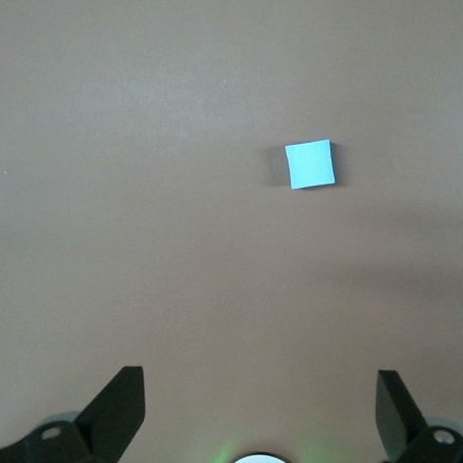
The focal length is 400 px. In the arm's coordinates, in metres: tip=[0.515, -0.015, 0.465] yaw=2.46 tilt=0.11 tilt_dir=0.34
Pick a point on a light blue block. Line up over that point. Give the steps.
Light blue block: at (309, 164)
Going straight down, the gripper lands at: (296, 227)
Offset right in the picture ≈ 0.021 m
Offset up in the picture ≈ 0.096 m
Picture right, in the arm's axes = (cos(yaw), sin(yaw)) = (cos(2.46), sin(2.46)) = (-0.777, 0.630)
Picture up, in the arm's axes = (-sin(yaw), cos(yaw)) = (-0.630, -0.777)
Move = offset right × picture right + offset up × picture up = 0.021 × (-0.777, 0.630) + 0.096 × (-0.630, -0.777) = (-0.077, -0.061) m
New position = tip + move = (0.515, -0.015) + (-0.077, -0.061) = (0.438, -0.076) m
Distance to move = √((-0.077)² + (-0.061)²) = 0.098 m
Already lined up (within 0.02 m)? 0.098 ≥ 0.02, so no
